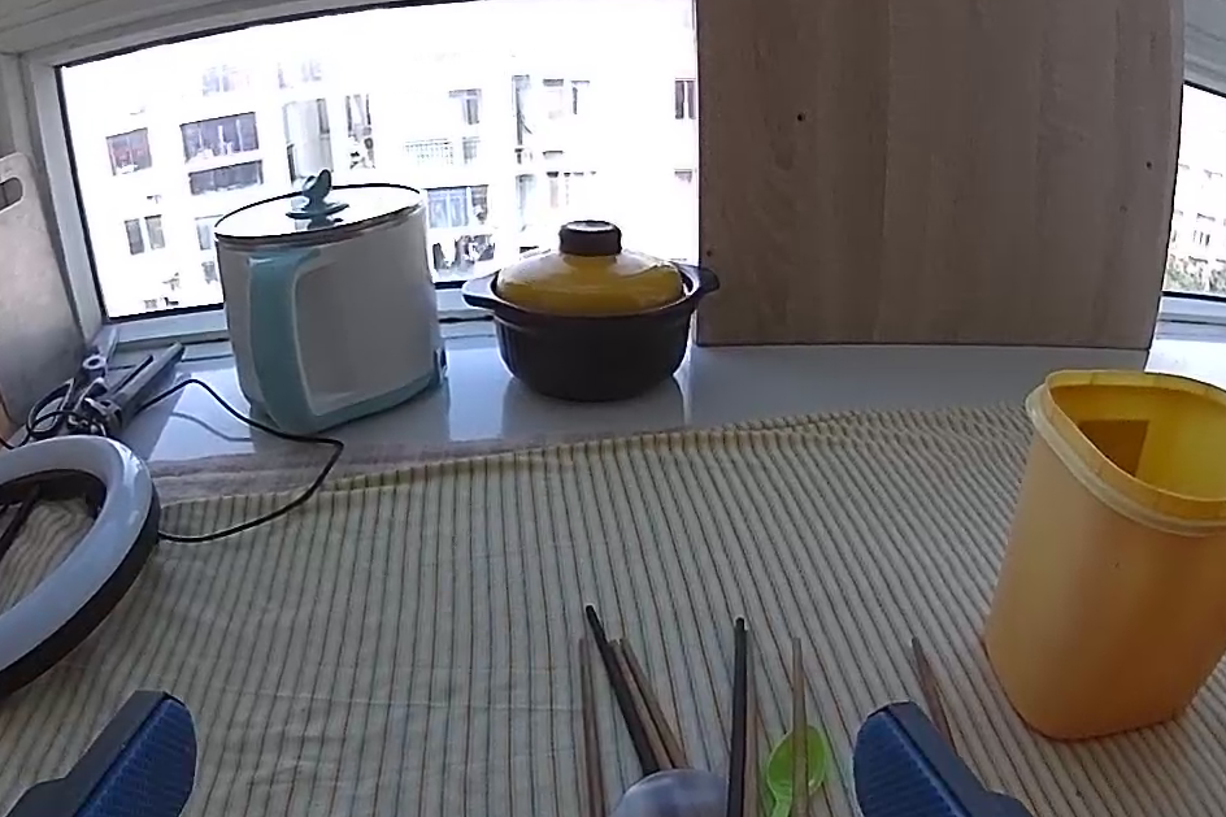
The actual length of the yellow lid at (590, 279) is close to 13 centimetres.
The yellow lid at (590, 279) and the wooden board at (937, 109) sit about 36 centimetres from each other.
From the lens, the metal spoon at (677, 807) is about 29 centimetres away.
